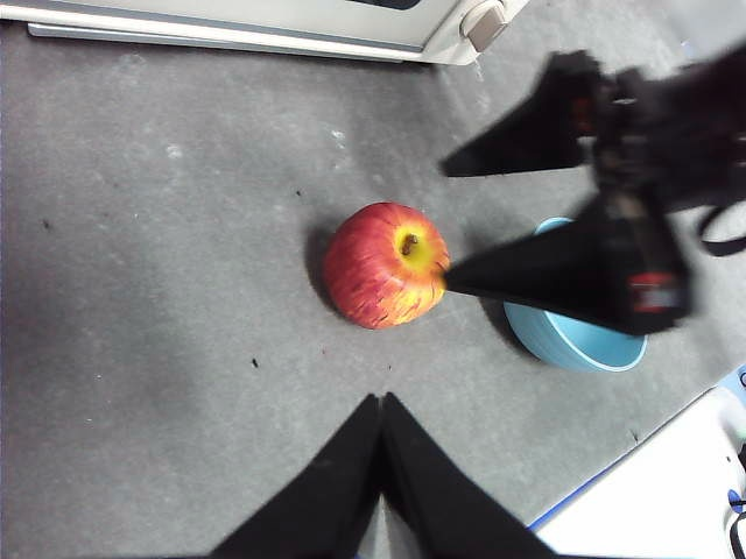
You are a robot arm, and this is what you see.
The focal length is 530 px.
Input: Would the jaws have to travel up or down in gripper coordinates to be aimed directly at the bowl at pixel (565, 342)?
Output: down
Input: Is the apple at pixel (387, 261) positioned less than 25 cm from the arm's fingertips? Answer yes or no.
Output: Yes.
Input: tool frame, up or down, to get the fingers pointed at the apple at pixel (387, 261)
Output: down
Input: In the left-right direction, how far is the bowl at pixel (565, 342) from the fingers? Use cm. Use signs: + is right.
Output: 11.8
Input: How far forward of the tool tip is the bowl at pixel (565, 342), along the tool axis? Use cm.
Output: 20.3
